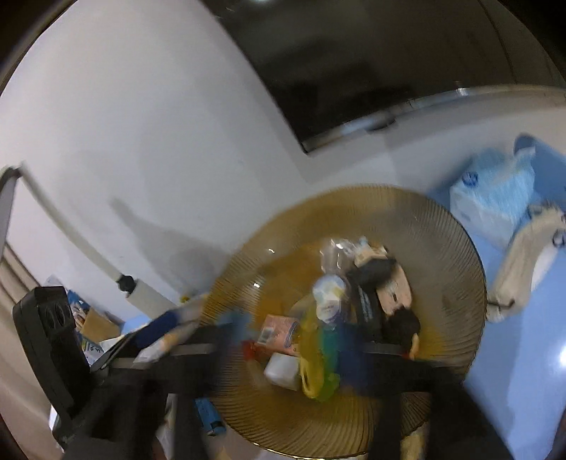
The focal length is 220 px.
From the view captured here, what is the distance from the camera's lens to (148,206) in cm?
29.4

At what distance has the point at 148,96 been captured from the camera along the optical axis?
188 millimetres

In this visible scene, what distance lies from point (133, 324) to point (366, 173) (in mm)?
662

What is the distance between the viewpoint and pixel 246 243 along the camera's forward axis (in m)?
0.289

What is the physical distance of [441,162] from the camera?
0.832 ft

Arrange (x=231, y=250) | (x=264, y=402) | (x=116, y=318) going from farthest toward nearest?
1. (x=116, y=318)
2. (x=231, y=250)
3. (x=264, y=402)

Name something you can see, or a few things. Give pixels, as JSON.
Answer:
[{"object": "blue plastic bag", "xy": [491, 198]}, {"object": "yellow stick", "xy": [307, 357]}]

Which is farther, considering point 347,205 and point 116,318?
point 116,318

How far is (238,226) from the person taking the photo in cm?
32.6

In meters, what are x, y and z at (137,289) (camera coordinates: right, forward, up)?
(-0.248, 0.299, -0.068)

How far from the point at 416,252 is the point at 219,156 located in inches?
10.32

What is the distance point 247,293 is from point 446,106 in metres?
0.398

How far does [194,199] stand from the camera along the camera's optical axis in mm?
293

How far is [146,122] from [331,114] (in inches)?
9.66

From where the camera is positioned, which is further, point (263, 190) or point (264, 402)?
point (263, 190)

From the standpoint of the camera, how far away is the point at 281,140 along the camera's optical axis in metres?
0.246

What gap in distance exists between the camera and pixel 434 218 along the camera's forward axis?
0.555 feet

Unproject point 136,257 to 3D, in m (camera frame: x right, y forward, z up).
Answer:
(-0.296, 0.359, -0.015)
